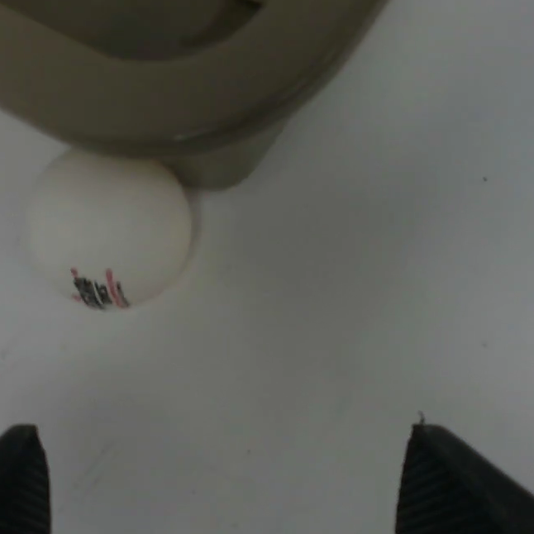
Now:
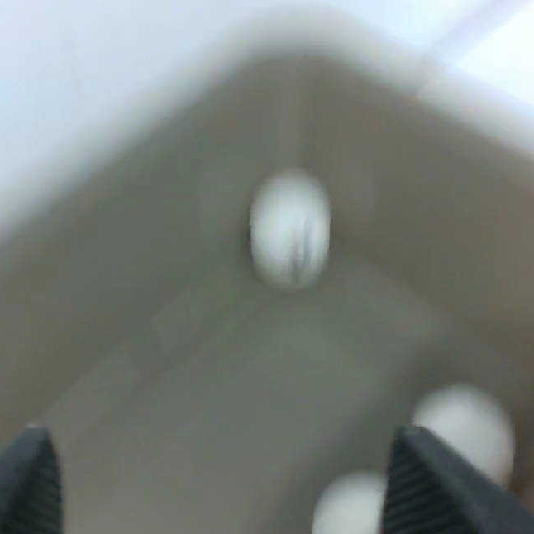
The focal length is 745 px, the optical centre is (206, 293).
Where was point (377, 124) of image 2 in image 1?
out of view
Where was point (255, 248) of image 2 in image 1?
out of view
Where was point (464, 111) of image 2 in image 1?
out of view
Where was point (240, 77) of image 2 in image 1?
out of view
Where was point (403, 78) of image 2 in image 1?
out of view
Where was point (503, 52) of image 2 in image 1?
out of view
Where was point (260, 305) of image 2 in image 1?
out of view
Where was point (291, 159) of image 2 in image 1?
out of view
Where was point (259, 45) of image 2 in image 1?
out of view
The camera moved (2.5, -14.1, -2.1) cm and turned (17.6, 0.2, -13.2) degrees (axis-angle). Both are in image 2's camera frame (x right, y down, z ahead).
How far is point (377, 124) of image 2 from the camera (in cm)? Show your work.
Match in image 1: out of view, so can't triangulate
Depth by eye ≈ 33.9 cm
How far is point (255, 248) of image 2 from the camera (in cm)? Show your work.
Match in image 1: out of view, so can't triangulate
Depth by eye ≈ 37.3 cm
